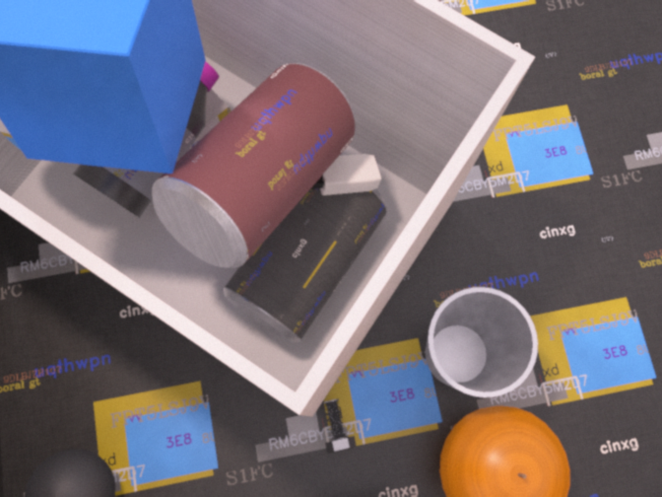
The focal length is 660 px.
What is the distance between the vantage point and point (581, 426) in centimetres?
48.4

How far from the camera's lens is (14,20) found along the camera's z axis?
0.285m

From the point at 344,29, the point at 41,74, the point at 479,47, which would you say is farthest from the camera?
the point at 344,29

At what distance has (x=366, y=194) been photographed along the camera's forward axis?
18.14 inches

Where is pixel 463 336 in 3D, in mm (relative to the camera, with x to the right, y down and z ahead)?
(100, 67, 496)

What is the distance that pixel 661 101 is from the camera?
55.0 cm

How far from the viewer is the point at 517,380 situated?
40.7 cm

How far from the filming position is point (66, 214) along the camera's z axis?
0.521 m

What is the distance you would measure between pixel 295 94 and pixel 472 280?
0.216 metres

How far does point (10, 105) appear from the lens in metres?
0.315

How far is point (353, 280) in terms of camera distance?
50.8 centimetres

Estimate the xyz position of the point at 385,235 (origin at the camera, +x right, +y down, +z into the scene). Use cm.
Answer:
(4.3, -1.0, 51.7)

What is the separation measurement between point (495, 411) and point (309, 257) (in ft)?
0.525

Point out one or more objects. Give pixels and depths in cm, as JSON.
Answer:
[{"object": "can", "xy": [304, 260], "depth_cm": 44.5}, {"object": "plug", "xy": [350, 176], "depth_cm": 44.0}, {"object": "cup", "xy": [482, 342], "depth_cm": 49.5}]

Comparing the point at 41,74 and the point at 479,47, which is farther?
the point at 479,47

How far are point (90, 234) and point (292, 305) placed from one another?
185mm

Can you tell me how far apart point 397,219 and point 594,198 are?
162 millimetres
